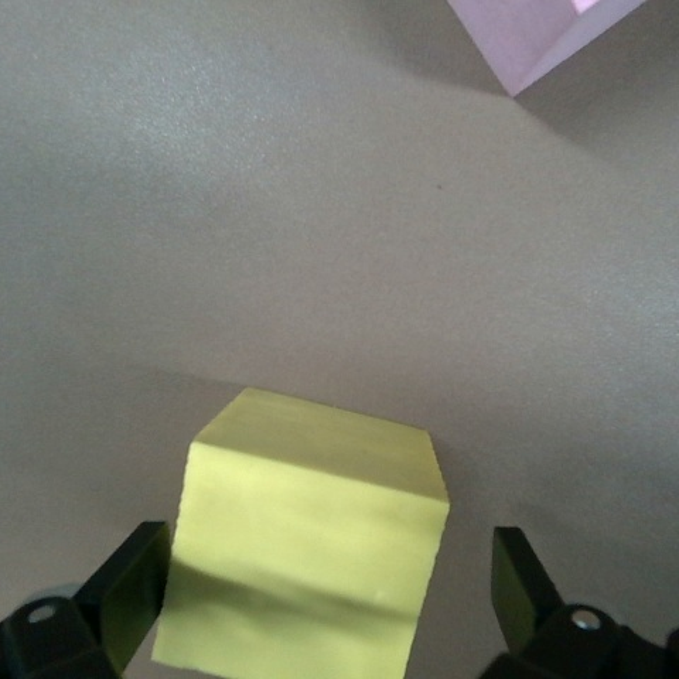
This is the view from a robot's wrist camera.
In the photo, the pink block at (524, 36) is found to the right of the gripper.
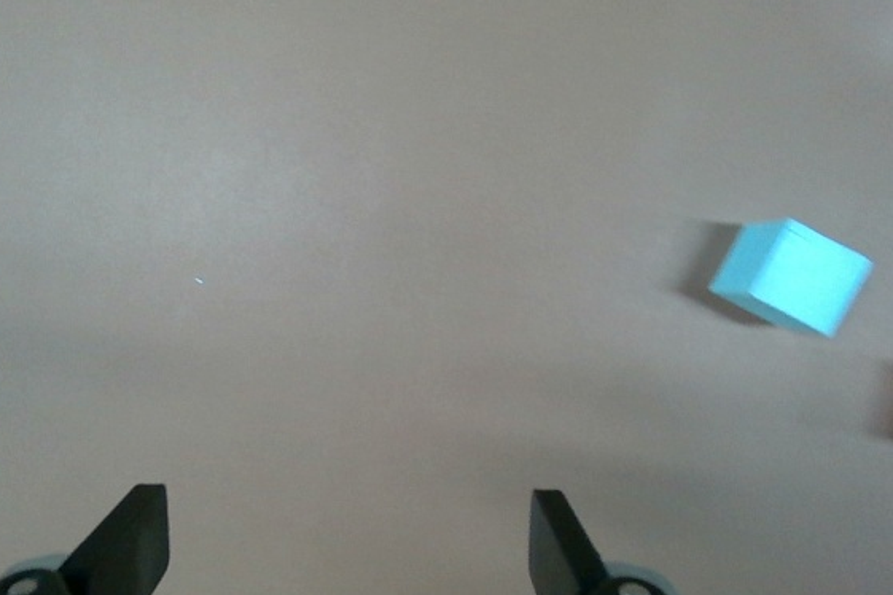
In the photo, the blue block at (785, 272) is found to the right of the gripper.
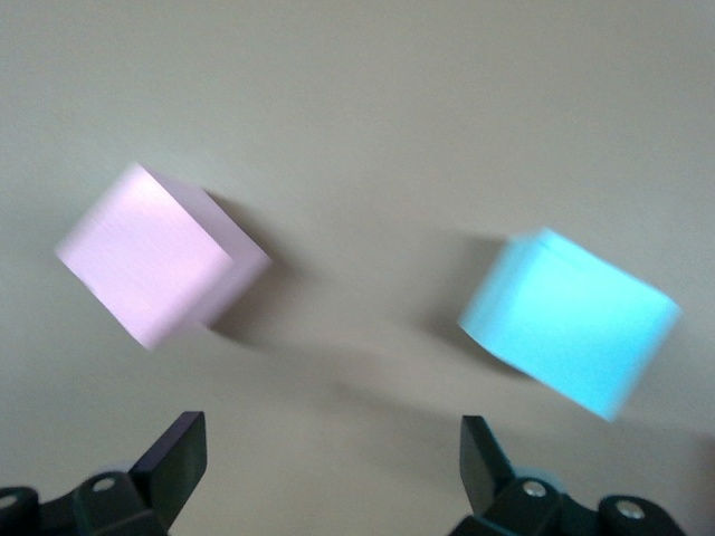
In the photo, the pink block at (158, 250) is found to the left of the gripper.
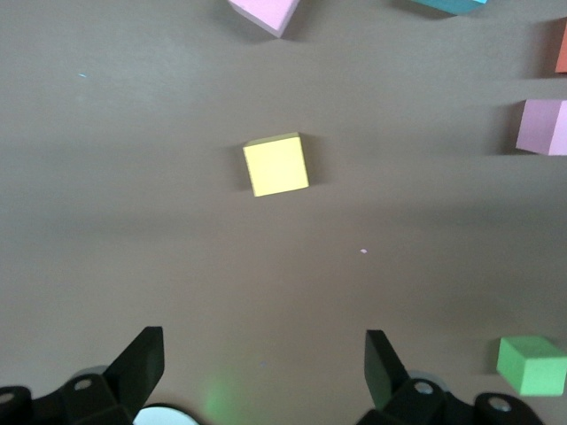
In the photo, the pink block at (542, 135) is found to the right of the gripper.
